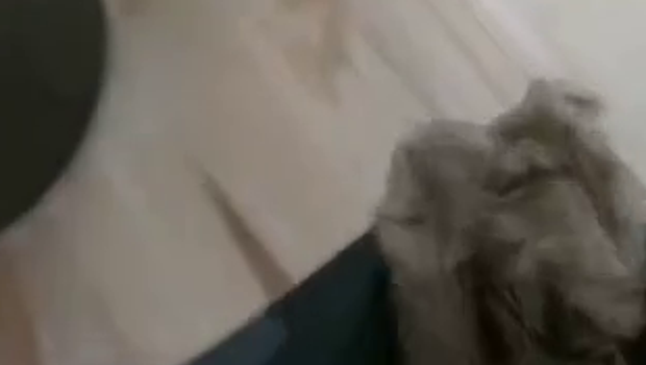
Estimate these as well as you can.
The camera is separated from point (269, 88) by one hundred sixty-one millimetres.
Relative to the camera, point (84, 34) sits at a depth of one hundred seventy-eight millimetres.
The photo places point (161, 328) at a depth of one hundred sixty millimetres.
Point (640, 105) appears at a camera distance of one hundred twenty-four millimetres.
